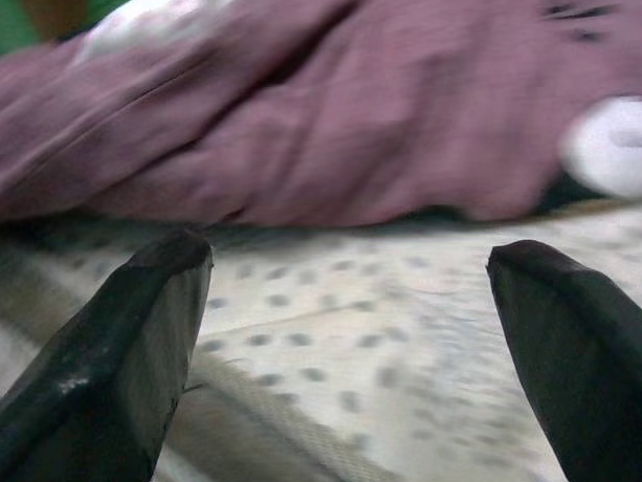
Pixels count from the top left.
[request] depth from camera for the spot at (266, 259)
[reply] Roughly 19.9 centimetres.
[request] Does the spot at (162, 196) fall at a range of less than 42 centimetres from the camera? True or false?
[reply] True.
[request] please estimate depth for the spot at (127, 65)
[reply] Roughly 15.8 centimetres.
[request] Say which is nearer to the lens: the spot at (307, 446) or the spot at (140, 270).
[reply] The spot at (140, 270).
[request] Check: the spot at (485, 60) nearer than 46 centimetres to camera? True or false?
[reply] True.
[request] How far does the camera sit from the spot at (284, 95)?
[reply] Roughly 17.1 centimetres.
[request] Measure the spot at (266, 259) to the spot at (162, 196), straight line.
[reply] Roughly 5.4 centimetres.
